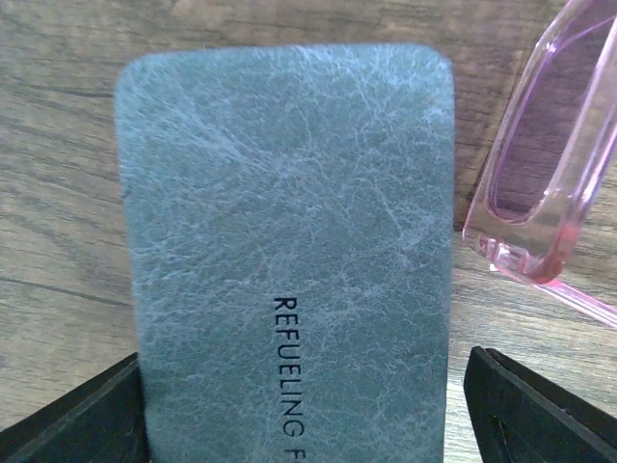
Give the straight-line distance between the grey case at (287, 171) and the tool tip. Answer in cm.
5 centimetres

